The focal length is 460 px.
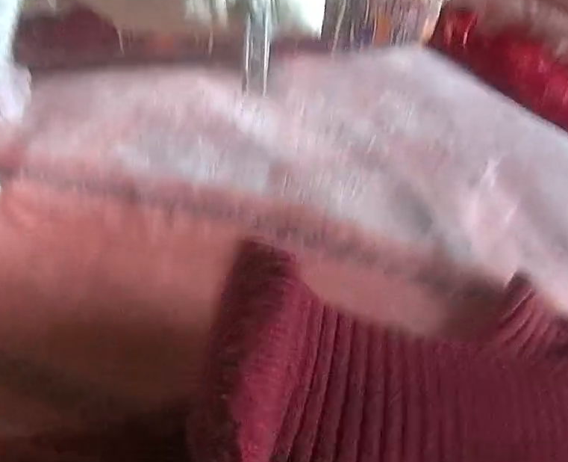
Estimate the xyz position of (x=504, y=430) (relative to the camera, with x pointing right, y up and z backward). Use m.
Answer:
(0.083, -0.066, -0.141)

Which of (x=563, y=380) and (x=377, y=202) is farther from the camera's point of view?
(x=377, y=202)

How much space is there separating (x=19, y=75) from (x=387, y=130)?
249 mm

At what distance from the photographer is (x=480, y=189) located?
0.29 metres

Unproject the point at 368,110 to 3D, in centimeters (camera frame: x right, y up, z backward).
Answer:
(6.3, 9.2, -33.1)

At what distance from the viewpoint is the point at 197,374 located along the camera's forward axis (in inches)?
5.90

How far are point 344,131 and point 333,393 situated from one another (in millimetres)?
197

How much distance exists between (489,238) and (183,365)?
0.19 metres

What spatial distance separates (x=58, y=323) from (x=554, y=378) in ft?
0.67

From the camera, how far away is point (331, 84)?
0.35m

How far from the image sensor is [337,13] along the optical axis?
26.4 cm

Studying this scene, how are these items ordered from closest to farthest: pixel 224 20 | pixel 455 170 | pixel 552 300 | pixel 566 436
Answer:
pixel 566 436 → pixel 224 20 → pixel 552 300 → pixel 455 170

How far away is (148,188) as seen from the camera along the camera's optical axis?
0.22 meters

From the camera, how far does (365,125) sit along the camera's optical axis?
1.016 feet

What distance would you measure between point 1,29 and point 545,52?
59.1 cm

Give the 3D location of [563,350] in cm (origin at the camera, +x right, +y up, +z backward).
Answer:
(13.1, -4.6, -17.9)

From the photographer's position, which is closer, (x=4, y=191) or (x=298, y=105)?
(x=4, y=191)

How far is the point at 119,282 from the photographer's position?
17.3 centimetres

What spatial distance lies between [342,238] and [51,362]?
0.453 ft

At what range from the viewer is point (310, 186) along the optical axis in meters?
0.24

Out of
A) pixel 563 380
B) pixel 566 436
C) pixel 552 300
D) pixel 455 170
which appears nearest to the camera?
pixel 566 436

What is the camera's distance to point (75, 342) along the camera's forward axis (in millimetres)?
150
